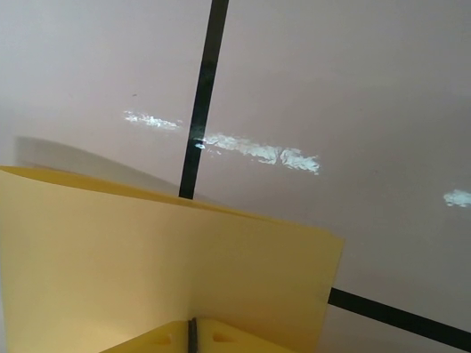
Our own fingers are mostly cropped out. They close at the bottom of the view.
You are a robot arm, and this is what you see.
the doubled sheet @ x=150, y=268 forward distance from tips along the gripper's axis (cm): 0.6
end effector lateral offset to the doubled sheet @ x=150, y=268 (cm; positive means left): 1.1
